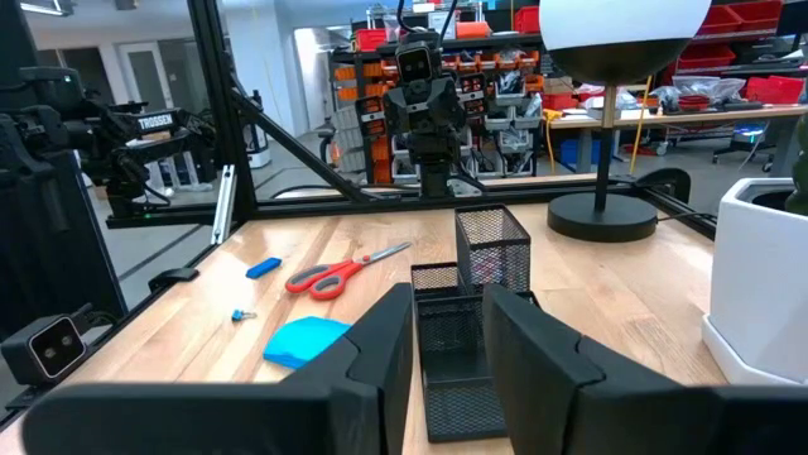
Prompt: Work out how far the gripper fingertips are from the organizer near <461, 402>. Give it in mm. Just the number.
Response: 229

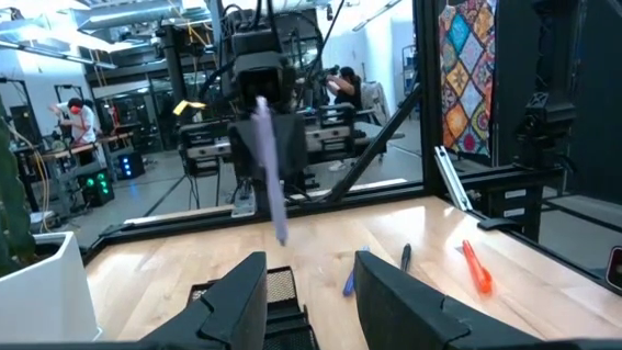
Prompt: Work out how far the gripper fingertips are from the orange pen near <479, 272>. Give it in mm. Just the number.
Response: 413

